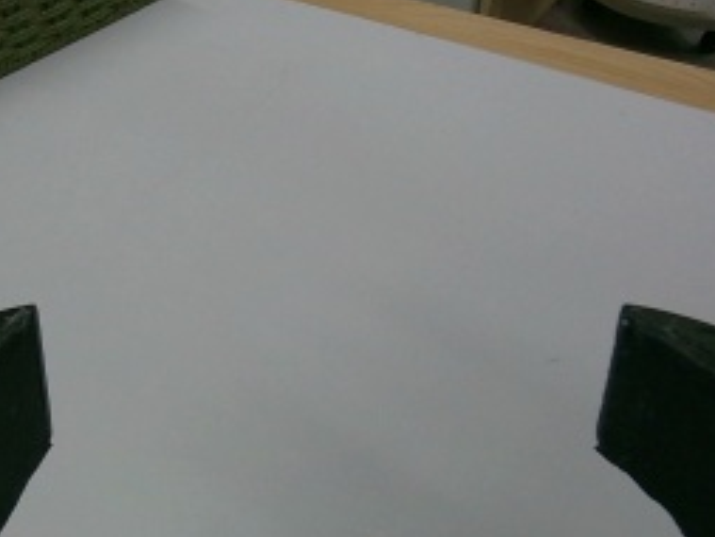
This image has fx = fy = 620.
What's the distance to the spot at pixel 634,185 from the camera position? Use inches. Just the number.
13.3
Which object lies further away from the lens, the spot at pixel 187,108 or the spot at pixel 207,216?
spot at pixel 187,108
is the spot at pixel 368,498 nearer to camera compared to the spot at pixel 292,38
yes
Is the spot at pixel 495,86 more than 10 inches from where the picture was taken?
yes
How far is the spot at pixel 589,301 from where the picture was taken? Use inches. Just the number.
11.0
